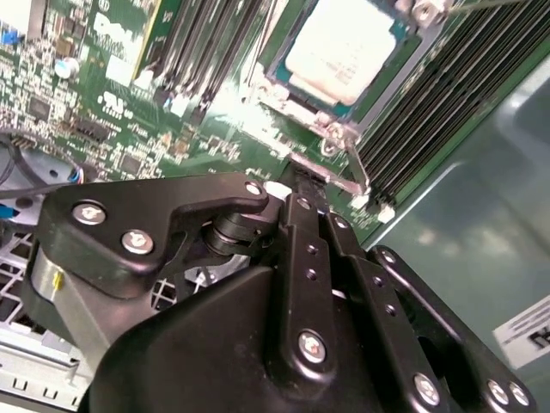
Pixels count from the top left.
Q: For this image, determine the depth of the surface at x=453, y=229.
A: Around 17.6 cm.
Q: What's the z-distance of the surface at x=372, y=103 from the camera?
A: Around 18.6 cm.
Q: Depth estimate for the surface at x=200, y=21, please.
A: Around 16.4 cm.
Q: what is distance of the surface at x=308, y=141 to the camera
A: Around 20.1 cm.
